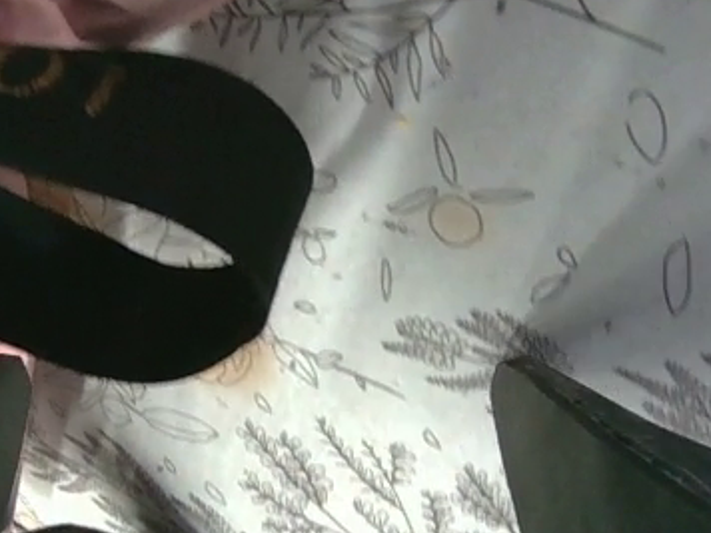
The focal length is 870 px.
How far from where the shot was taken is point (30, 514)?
250 mm

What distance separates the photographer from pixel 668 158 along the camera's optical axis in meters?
0.129

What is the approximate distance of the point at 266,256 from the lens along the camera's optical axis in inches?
4.68

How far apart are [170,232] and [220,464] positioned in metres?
0.062

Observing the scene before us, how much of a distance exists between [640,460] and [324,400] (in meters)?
0.089

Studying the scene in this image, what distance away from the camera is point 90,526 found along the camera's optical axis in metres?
0.239

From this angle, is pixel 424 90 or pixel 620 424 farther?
pixel 424 90

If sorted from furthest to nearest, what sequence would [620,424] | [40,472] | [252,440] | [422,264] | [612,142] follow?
1. [40,472]
2. [252,440]
3. [422,264]
4. [612,142]
5. [620,424]

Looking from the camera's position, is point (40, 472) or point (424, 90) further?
point (40, 472)

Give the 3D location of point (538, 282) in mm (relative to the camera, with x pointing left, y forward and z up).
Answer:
(-30, 147, -3)

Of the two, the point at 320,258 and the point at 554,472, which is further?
the point at 320,258

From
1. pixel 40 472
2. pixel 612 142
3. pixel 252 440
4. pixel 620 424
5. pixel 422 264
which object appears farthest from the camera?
pixel 40 472

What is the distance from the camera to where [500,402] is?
15.1 centimetres

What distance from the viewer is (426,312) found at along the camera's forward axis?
0.159m

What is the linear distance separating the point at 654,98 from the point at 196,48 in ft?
0.245

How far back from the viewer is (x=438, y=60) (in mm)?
134

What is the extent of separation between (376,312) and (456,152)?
0.121 feet

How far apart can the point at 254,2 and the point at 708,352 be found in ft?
0.301

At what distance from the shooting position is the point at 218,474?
0.671 feet

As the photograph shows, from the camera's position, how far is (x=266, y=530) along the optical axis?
209mm

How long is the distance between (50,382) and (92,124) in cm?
13.0

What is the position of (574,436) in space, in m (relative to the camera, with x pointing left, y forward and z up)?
(-0.028, 0.115, -0.022)

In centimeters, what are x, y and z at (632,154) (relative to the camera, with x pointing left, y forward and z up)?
(-4.0, 13.1, 1.6)
